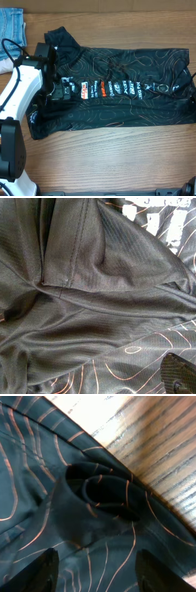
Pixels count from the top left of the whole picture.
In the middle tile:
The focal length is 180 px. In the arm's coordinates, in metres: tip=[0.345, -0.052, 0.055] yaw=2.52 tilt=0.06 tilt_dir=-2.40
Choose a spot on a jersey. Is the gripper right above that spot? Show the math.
Jersey: pixel (84, 307)
Spot straight below the gripper: (77, 308)
Offset right in the image ≈ 0.006 m
Offset up in the image ≈ 0.003 m
Image right, in the arm's axes = (cos(yaw), sin(yaw)) = (cos(2.52), sin(2.52)) = (-0.813, 0.582)
Image up, in the arm's axes = (-sin(yaw), cos(yaw)) = (-0.582, -0.813)
Move = offset right × image right + offset up × image up = 0.006 × (-0.813, 0.582) + 0.003 × (-0.582, -0.813) = (-0.007, 0.001) m
New position = tip + move = (0.345, -0.052) + (-0.007, 0.001) = (0.338, -0.051) m
Length of the move = √((-0.007)² + 0.001²) = 0.007 m
Lined up (within 0.02 m)? 0.007 < 0.02, so yes
